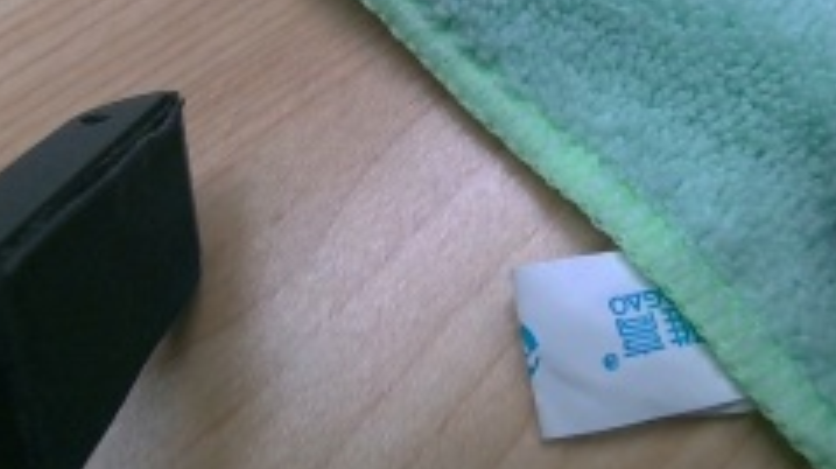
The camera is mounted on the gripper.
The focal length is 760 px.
Estimate the small white tag's real width, not how big it looks in the image. Answer in inches. Reply in plain English.
Answer:
0.8 inches wide.
How far away does the small white tag sit from the point where this was shot? Answer in inches. Reply in plain English.
Answer:
I'd say 3.5 inches.
